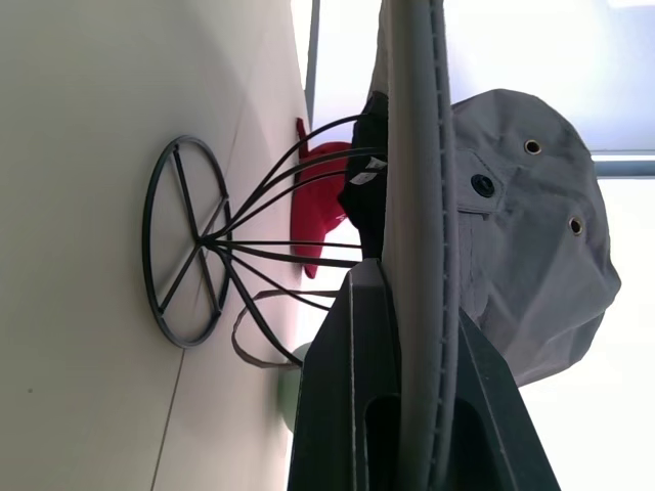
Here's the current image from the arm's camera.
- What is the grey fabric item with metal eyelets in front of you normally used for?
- Covering and shading the head
- More than 0.03m between the camera and the spot at pixel (376, 344)? True or false?
- true
- Check whether the spot at pixel (531, 166) lies at a greater depth than the spot at pixel (131, 307). True or false?
- false
- Give the range difference of the hat stand near (206, 247) relative to the spot at pixel (401, 298). Answer in m. A rough figure will do.
- roughly 0.20m
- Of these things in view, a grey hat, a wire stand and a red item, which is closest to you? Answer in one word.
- Hat
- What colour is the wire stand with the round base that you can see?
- Black
- From where the camera sits, does the spot at pixel (231, 208) lie nearer than the spot at pixel (160, 421)? True or false?
- false
